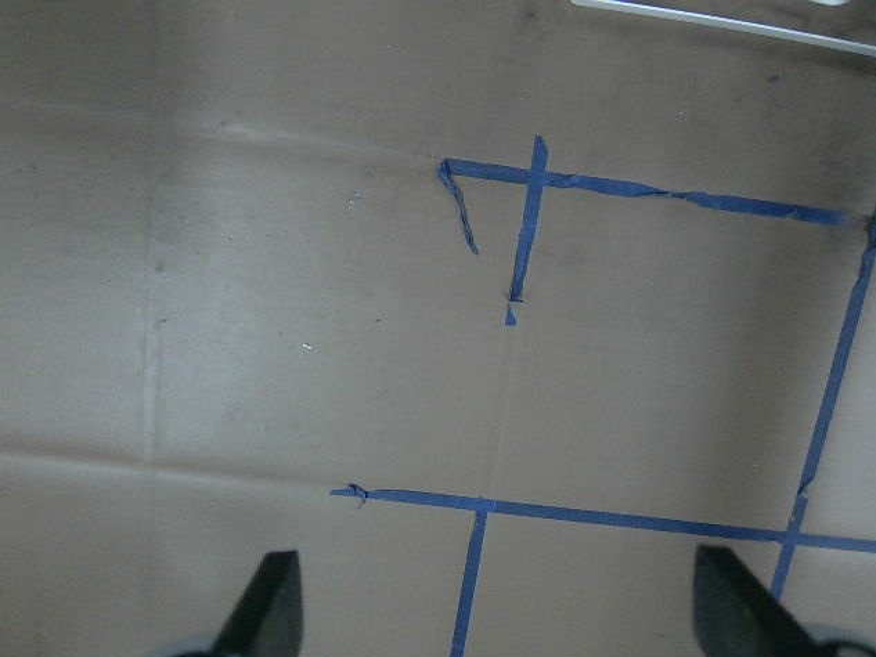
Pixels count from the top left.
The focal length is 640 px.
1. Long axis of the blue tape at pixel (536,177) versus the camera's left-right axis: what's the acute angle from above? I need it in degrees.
82
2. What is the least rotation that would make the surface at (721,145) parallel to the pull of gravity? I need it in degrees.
90
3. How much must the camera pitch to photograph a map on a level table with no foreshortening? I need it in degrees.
13
